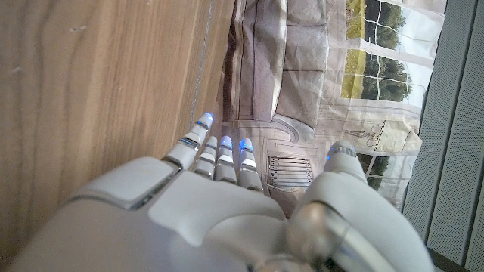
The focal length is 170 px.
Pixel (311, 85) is thirty-three centimetres above the work surface.
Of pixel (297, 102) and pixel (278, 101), pixel (297, 102) is higher.
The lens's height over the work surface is twelve centimetres.
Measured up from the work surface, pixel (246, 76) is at ten centimetres.
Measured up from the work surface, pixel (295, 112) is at thirty centimetres.
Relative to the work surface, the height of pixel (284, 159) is twenty-eight centimetres.
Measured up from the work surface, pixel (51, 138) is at zero centimetres.
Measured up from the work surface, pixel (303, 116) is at thirty-three centimetres.
